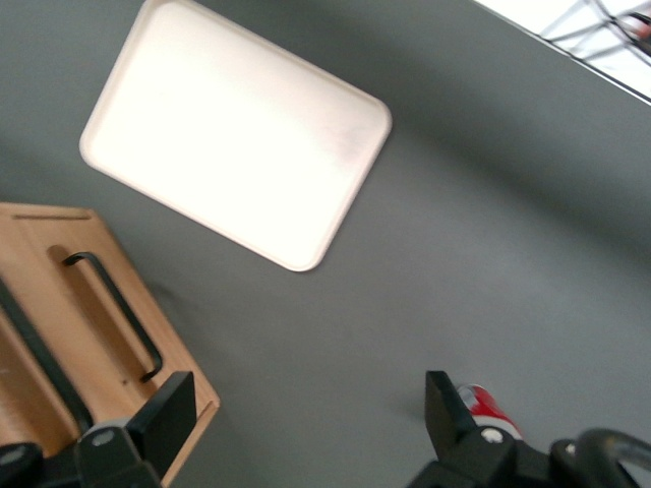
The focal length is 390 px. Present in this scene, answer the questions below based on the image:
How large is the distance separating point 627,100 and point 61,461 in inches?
27.93

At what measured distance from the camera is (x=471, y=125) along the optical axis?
1.809ft

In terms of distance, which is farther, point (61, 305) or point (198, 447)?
point (198, 447)

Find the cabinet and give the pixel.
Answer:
[175,351]

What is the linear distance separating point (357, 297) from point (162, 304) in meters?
0.29

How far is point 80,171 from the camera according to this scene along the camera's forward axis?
1.846 feet

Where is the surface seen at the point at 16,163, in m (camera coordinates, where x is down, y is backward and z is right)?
(-0.118, -0.563, -0.455)

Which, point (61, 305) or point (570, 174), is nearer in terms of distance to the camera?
point (61, 305)

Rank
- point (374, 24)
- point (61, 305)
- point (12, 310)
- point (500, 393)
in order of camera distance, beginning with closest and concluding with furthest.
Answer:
1. point (12, 310)
2. point (61, 305)
3. point (374, 24)
4. point (500, 393)

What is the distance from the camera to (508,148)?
55.3 centimetres

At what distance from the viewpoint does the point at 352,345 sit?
1.894 ft

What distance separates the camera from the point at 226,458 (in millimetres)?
593

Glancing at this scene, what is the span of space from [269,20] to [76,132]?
1.045ft

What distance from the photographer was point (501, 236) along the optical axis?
1.846 feet

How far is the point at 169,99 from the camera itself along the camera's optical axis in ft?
1.82

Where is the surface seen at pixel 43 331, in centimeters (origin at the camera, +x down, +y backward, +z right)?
(8.0, -35.3, -26.1)

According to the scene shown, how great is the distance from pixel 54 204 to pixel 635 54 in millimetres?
857

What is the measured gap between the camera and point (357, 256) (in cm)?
56.8
